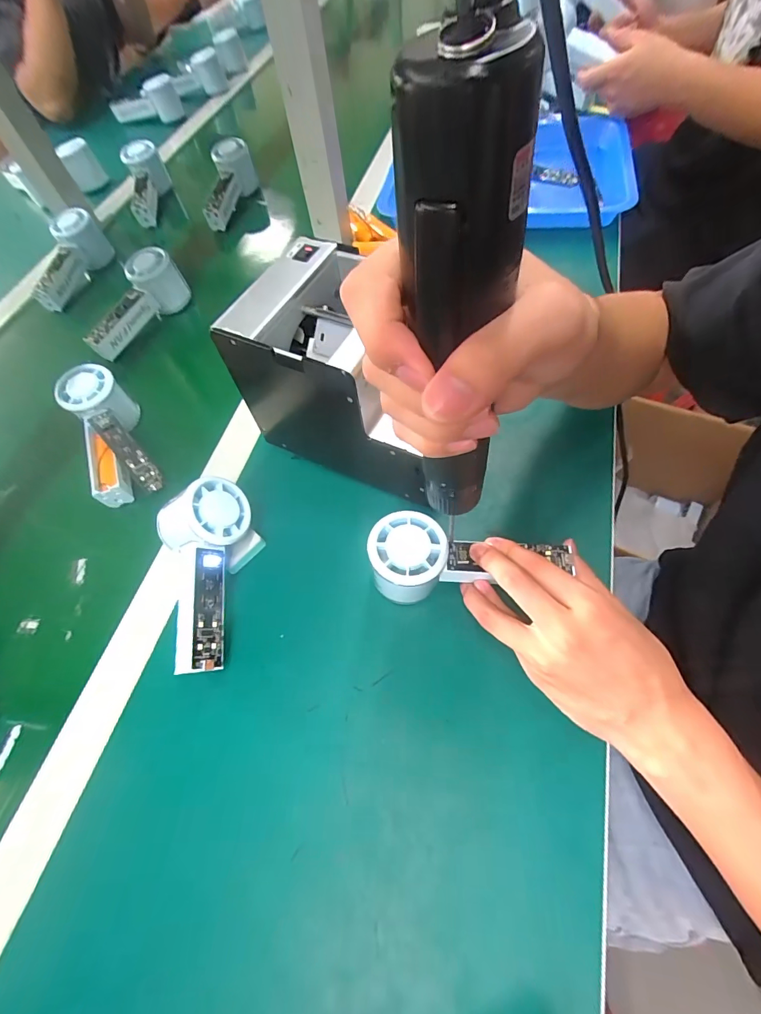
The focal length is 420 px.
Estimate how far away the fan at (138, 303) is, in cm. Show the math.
Edges: (84, 341), (179, 270)
Physical size ≈ 15.2 cm
Size in pixels = √((179 − 84)² + (341 − 270)²) = 119 px
Depth = focal length × physical size / size in pixels = 420 × 15.2 / 119 = 53.6 cm
